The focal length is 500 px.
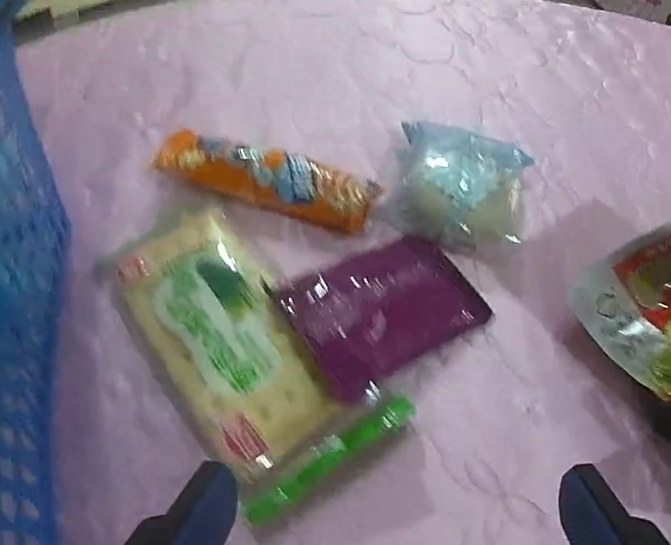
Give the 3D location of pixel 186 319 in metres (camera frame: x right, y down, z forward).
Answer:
(-0.058, 0.017, 0.184)

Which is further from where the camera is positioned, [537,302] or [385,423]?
[537,302]

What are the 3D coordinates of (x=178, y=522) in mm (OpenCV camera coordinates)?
(-32, 47, 83)

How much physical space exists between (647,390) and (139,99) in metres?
0.33

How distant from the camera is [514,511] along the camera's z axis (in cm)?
15.4

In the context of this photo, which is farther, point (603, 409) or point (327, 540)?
point (603, 409)

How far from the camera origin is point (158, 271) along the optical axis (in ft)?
0.64

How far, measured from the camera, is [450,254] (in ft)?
0.71

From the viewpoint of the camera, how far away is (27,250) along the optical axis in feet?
0.55

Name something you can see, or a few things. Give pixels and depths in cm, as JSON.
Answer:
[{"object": "loose snacks", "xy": [307, 285], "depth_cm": 19.0}]

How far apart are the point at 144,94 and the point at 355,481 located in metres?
0.26

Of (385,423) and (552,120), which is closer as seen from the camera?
(385,423)

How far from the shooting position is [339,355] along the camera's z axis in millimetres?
176

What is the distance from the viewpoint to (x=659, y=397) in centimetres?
16.2

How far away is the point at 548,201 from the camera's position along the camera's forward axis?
0.24 m

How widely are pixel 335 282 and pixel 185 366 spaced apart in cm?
6.6

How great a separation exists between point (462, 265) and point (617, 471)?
0.11 m

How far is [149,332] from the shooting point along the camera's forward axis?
18.5 centimetres
